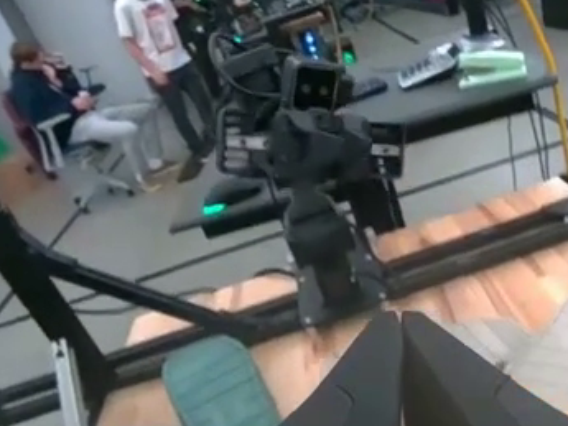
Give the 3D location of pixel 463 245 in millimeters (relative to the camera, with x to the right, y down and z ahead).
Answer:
(268, 49, 765)

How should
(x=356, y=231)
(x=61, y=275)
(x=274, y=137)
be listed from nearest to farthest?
(x=274, y=137) → (x=61, y=275) → (x=356, y=231)

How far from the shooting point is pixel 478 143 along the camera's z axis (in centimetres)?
314.7

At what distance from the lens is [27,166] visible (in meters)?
5.403

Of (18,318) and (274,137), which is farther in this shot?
(18,318)

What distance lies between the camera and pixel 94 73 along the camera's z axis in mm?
5834

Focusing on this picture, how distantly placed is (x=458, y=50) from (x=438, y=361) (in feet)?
3.563

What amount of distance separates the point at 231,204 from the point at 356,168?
0.576 m

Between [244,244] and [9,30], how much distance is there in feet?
13.155

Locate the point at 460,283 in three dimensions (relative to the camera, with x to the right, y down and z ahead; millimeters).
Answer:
(244, 98, 708)

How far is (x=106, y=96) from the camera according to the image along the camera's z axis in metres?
5.610

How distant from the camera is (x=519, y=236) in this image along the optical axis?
28.83 inches

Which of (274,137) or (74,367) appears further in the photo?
(74,367)

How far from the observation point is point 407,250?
823 millimetres

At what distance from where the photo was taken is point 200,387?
0.613m

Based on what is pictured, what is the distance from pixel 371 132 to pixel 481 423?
495 millimetres

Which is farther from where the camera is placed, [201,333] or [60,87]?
[60,87]

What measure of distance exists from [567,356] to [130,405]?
558 millimetres

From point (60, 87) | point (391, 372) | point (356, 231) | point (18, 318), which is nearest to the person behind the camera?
point (391, 372)

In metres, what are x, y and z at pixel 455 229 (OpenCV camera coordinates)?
(0.277, 0.026, 0.832)

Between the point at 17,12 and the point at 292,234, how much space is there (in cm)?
604.1

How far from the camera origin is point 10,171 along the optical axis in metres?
5.342

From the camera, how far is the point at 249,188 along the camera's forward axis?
1063 mm
